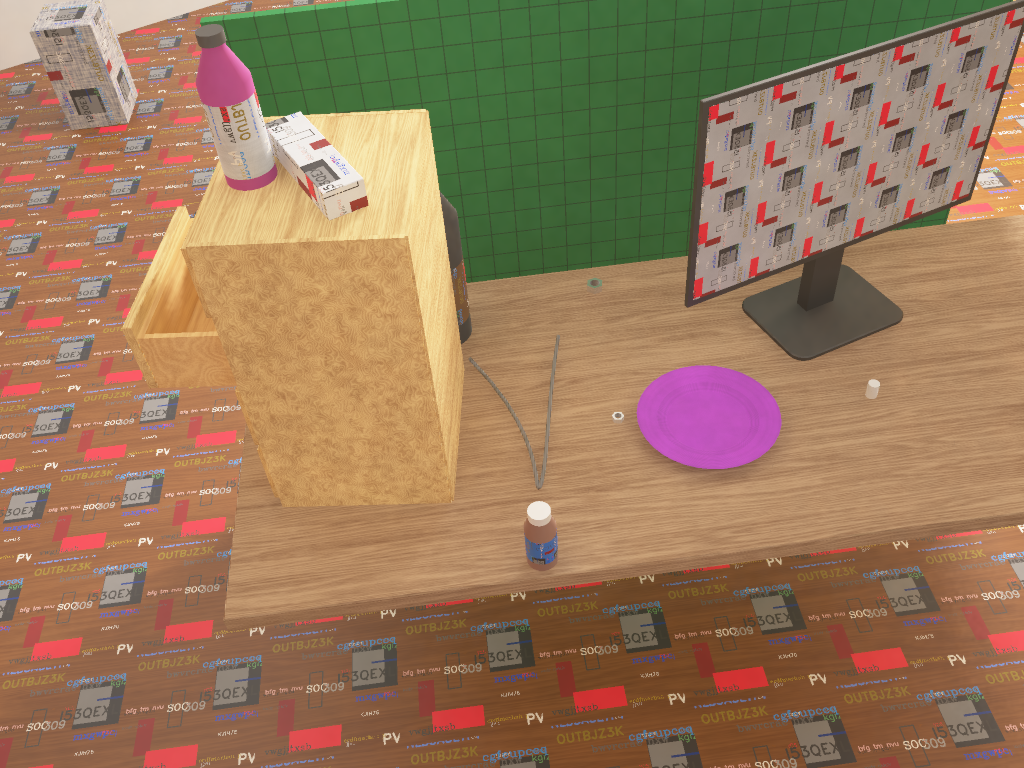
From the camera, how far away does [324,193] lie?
1.063 metres

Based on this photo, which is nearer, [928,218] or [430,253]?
[430,253]

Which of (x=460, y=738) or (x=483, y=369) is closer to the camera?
(x=483, y=369)

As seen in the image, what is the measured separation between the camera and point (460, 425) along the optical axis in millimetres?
1487

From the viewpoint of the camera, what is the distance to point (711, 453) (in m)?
1.405

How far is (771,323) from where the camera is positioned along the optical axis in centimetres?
158.9

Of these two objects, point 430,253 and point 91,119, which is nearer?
point 430,253

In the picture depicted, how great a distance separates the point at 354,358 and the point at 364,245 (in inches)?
6.83

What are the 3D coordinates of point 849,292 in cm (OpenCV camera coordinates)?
(56.6, -15.4, 163.0)

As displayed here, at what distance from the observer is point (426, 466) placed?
4.351ft

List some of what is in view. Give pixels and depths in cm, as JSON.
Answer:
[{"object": "monitor", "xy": [841, 172], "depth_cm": 141.0}]

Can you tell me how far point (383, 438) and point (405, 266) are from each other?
293mm

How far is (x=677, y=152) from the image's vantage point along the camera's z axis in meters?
1.875

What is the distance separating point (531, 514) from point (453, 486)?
0.625 feet

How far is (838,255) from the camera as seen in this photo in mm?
1547

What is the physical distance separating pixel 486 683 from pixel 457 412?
72.6 centimetres

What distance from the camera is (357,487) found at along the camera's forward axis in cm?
136.1

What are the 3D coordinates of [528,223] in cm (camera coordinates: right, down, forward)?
(3.3, -32.2, 195.1)
